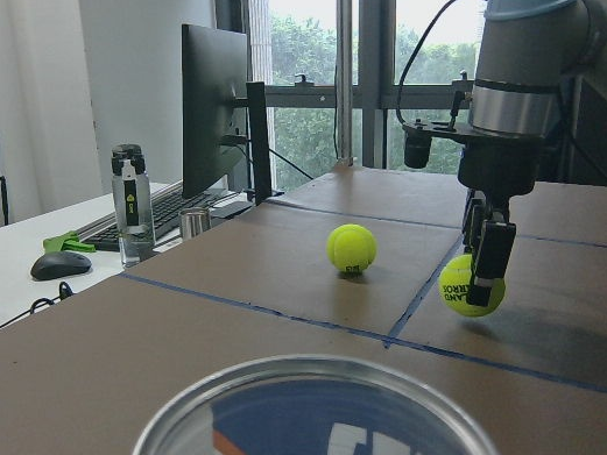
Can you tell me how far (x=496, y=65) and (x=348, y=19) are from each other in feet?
2.829

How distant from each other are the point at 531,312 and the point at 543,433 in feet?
0.716

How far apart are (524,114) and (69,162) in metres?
2.417

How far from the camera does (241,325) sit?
615 millimetres

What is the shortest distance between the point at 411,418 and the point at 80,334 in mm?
370

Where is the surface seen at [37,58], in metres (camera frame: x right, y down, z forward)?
(-1.221, -0.777, 2.423)

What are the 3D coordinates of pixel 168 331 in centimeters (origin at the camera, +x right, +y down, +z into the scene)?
(-15.1, 11.6, 60.3)

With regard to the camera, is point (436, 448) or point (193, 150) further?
point (193, 150)

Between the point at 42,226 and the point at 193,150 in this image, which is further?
the point at 42,226

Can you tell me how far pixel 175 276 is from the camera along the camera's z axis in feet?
2.472

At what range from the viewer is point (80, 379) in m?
0.515

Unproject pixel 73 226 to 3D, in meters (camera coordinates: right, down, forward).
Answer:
(-0.573, -0.003, 1.330)

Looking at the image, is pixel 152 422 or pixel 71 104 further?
pixel 71 104

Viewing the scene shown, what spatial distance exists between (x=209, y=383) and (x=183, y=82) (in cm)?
63.8

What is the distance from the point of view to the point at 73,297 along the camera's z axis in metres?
0.696

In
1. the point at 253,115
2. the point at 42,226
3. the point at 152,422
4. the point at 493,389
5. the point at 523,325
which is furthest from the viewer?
the point at 42,226

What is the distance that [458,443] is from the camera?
0.427 m

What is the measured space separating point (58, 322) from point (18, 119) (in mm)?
2339

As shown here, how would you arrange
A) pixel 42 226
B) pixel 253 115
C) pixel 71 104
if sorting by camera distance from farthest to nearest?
pixel 71 104 → pixel 42 226 → pixel 253 115

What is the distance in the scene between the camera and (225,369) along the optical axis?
1.738 ft

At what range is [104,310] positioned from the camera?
2.154 feet

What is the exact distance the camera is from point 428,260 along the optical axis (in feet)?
2.617

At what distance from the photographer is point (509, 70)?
0.493 meters
